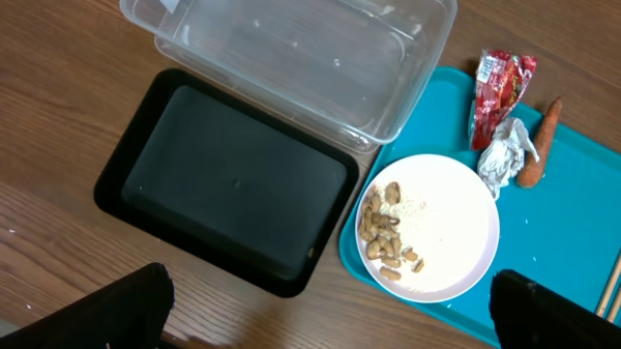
1. To push the red snack wrapper aside, should the gripper travel along the left or right part of the frame?
Right
2. Would a small rightward step of the gripper, as seen by the wrist camera, shrink its side-to-side gap to the red snack wrapper?
Yes
